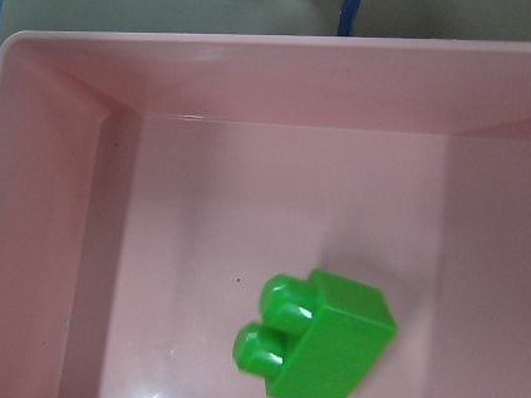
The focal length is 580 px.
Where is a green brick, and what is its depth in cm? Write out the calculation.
Pixel: (329, 327)
Edges: (260, 308), (370, 368)
Apparent size = √((370 − 260)² + (368 − 308)²) = 125 px
Real size ≈ 6.1 cm
Distance from the camera = focal length × real size ÷ apparent size = 580 × 6.1 ÷ 125 = 28.3 cm
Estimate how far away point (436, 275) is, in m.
0.314
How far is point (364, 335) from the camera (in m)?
0.279
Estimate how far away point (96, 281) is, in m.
0.370
